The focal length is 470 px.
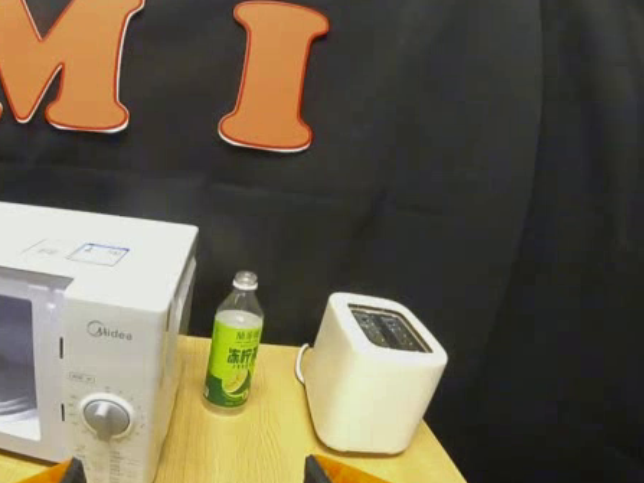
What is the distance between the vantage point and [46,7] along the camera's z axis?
581mm

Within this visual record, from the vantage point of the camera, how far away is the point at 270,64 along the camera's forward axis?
69.7 centimetres

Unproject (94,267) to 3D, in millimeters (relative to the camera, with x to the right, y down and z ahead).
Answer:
(-181, 23, 332)

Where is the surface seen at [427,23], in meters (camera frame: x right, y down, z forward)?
(0.221, -0.443, 0.741)

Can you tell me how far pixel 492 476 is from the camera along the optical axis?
765mm

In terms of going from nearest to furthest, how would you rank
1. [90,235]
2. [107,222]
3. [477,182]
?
[90,235]
[107,222]
[477,182]

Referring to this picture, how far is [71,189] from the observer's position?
2.195ft

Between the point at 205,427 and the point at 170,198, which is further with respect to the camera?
the point at 170,198

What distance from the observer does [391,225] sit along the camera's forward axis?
80.1 centimetres

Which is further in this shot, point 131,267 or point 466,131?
point 466,131

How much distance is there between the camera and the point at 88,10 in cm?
60.1

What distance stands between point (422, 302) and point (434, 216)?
0.178 metres

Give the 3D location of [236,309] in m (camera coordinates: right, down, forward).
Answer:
(-0.098, 0.090, 0.522)

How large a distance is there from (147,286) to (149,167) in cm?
43.6

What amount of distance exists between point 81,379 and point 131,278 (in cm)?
9.8

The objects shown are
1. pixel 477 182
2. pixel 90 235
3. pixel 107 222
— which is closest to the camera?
pixel 90 235

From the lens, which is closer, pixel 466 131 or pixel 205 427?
pixel 205 427

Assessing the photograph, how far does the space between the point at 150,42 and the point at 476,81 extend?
0.583m

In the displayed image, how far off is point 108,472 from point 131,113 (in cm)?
59.9

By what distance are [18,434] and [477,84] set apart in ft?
3.019

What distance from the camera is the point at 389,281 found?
32.44 inches

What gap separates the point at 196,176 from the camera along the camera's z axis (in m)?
0.713

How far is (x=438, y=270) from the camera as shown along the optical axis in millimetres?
839
